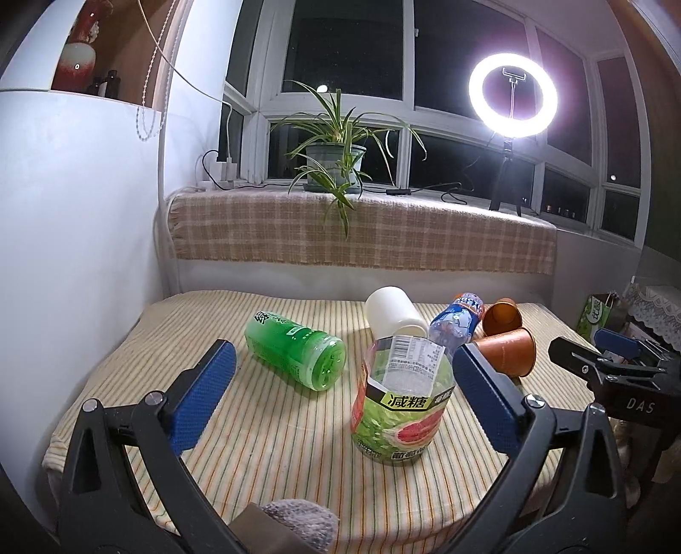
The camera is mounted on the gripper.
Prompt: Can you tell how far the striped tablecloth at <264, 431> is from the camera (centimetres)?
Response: approx. 21.9cm

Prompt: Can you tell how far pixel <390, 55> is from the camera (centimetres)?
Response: approx. 98.7cm

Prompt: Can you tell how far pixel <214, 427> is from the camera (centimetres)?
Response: approx. 20.9cm

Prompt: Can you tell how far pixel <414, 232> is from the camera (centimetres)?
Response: approx. 50.4cm

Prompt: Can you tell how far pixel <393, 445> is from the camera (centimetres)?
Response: approx. 18.0cm

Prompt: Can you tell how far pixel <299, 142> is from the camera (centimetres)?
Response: approx. 118.9cm

